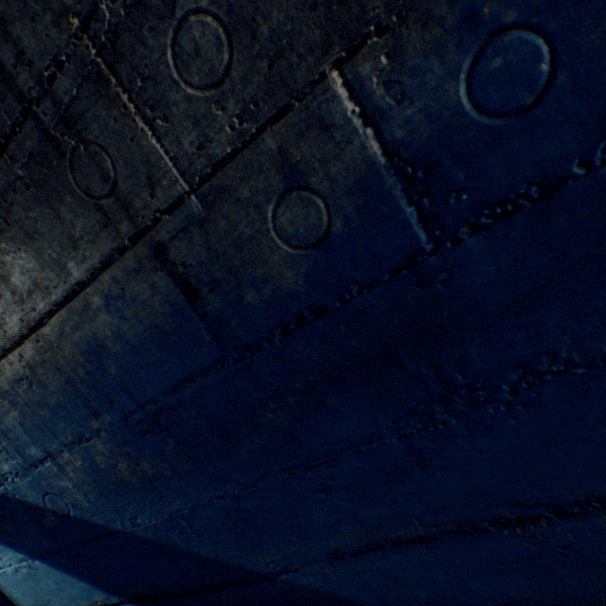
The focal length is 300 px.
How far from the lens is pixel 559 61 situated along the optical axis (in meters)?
0.42

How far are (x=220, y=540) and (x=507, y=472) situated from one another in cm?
83

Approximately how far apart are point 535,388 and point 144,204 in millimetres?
854

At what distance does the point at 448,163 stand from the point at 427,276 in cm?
19

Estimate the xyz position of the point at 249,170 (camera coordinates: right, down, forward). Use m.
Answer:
(-0.10, -0.25, 0.56)

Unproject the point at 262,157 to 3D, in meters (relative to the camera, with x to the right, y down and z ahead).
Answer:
(-0.07, -0.26, 0.55)

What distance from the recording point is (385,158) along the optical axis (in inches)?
20.0

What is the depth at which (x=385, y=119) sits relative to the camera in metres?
0.49

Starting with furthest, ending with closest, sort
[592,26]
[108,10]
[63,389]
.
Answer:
[63,389], [108,10], [592,26]

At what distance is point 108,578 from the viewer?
1.15 m

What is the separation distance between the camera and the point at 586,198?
46 centimetres

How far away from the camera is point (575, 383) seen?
55 cm

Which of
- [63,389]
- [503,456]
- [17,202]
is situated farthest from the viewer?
[63,389]

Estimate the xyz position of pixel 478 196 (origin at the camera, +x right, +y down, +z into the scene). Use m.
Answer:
(0.29, -0.17, 0.49)

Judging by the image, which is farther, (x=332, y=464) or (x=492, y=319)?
(x=332, y=464)

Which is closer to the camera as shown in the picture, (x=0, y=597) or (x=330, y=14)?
(x=330, y=14)

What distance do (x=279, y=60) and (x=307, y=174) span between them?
0.59ft

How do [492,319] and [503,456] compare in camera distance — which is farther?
[503,456]

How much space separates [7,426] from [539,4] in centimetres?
163

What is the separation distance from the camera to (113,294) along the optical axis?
0.72 metres

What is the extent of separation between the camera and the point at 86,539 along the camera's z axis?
110cm

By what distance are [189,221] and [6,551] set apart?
1.71 meters

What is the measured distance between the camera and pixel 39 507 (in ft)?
3.62
